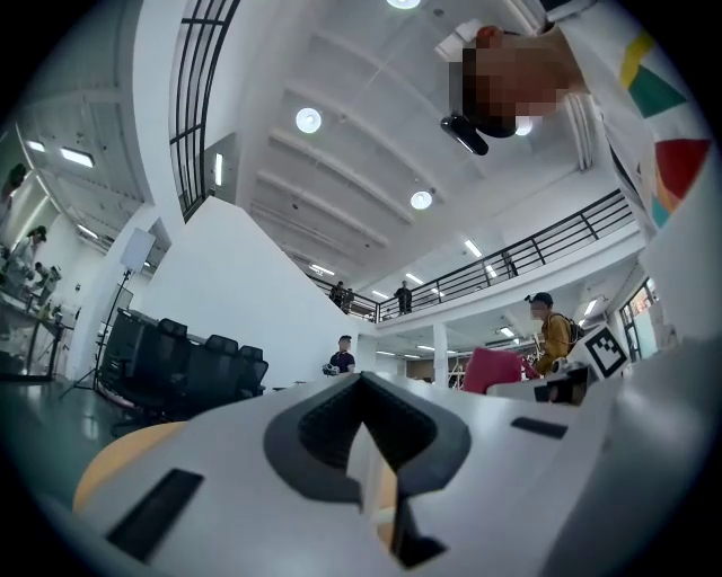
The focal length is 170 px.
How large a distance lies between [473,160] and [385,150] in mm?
2328

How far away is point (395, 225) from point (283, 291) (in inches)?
177.47

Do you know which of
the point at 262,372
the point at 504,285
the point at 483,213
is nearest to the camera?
the point at 262,372

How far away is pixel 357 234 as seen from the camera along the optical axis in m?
6.22

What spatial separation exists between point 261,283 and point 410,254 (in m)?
4.88

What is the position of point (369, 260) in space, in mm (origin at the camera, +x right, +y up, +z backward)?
(423, 1227, -7374)

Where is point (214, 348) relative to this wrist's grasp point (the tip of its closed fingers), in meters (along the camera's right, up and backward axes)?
(-1.447, -0.545, -1.233)

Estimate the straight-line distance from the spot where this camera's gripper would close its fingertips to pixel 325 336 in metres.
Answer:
3.26

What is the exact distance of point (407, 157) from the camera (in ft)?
11.77

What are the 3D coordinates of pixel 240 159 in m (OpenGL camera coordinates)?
(-2.762, 3.018, -2.908)

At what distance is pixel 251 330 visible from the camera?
2.33 meters

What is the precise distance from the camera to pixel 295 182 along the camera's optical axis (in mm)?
4522

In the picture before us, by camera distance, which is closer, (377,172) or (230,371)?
(230,371)

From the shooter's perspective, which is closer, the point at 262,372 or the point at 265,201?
the point at 262,372

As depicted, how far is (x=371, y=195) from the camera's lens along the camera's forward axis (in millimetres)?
4827

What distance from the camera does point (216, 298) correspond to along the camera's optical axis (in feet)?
6.94

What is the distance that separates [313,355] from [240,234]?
2527 mm

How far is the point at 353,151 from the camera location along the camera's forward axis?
3708 millimetres

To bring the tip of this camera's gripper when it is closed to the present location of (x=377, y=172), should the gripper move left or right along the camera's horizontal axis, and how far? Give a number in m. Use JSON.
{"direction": "right", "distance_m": 0.479}

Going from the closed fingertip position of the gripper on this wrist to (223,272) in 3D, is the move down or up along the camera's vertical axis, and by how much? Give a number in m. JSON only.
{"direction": "up", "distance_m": 0.319}

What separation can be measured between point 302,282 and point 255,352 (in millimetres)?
1564

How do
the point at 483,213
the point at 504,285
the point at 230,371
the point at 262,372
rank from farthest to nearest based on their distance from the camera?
the point at 483,213 > the point at 504,285 > the point at 262,372 > the point at 230,371

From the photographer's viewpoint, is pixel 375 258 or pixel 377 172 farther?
pixel 375 258

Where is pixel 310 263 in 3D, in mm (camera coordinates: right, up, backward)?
(-2190, 1153, -7414)

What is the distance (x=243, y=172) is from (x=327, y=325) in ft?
14.38

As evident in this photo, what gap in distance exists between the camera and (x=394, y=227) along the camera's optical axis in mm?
5813

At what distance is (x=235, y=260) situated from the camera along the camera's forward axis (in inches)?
96.17
